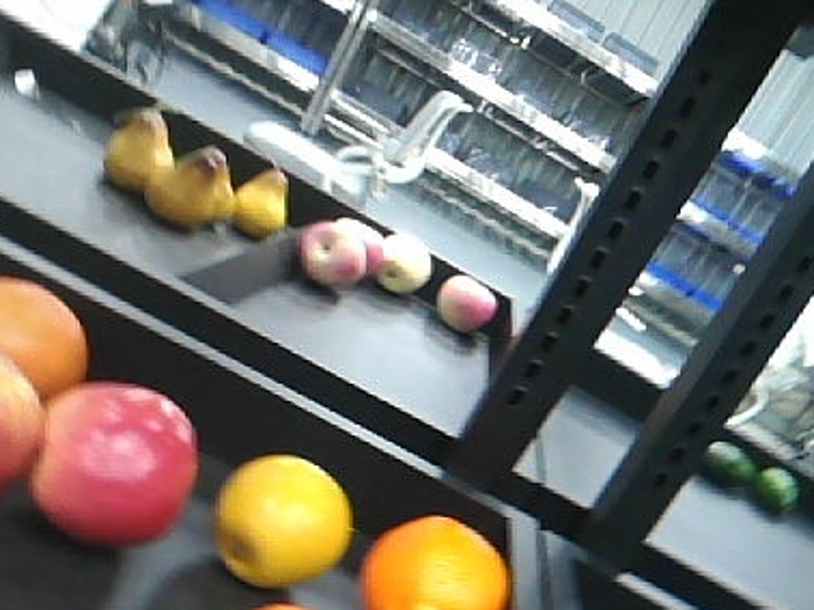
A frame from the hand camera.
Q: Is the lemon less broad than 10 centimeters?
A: yes
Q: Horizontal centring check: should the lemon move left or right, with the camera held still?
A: right
